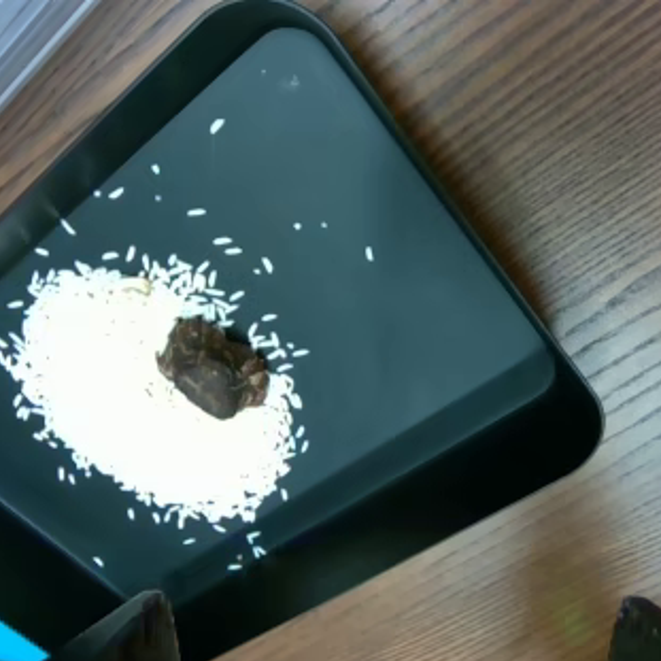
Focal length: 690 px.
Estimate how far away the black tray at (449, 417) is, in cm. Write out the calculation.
Actual span ~ 19.9 cm
Edges: (16, 205), (378, 570)
Apparent span = sqrt((378 - 16)**2 + (570 - 205)**2) = 514 px
Distance = focal length * actual span / apparent span = 690 * 19.9 / 514 = 26.7 cm
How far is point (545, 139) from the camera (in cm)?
23.1
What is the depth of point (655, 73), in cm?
21.9
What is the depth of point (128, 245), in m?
0.255
